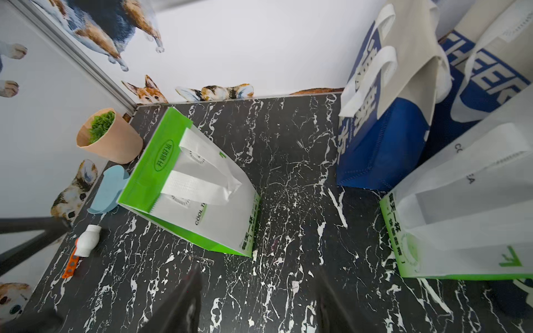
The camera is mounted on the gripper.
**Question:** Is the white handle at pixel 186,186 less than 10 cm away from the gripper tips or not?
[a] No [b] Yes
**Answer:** a

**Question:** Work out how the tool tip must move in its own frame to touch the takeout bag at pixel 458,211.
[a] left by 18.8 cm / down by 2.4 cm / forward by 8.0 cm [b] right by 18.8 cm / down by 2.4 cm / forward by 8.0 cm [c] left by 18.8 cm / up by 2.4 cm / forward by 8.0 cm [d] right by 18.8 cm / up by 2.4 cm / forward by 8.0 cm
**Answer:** b

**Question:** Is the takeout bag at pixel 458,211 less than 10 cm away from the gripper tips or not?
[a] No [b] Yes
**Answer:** a

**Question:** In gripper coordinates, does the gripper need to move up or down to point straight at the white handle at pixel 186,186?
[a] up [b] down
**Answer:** b

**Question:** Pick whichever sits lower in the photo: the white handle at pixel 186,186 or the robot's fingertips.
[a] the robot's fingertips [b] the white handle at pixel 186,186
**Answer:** a

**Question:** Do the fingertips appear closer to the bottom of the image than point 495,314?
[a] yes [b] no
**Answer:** b

